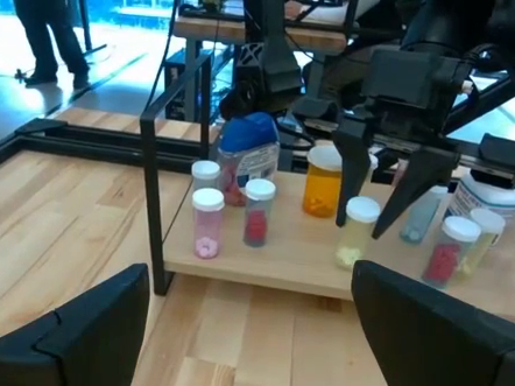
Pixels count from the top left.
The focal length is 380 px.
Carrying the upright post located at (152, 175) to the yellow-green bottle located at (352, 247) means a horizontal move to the right in the frame.
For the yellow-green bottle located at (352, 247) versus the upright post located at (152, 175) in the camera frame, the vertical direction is down.
